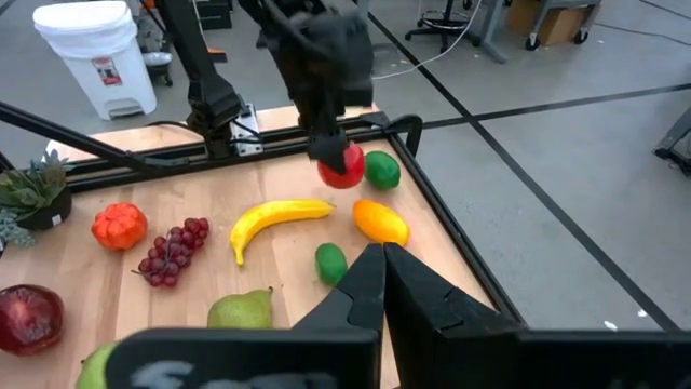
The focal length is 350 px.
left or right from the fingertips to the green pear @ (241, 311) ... Left
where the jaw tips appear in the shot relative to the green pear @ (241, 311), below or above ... Above
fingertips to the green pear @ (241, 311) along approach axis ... 26 cm
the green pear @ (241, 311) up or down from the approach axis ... Down
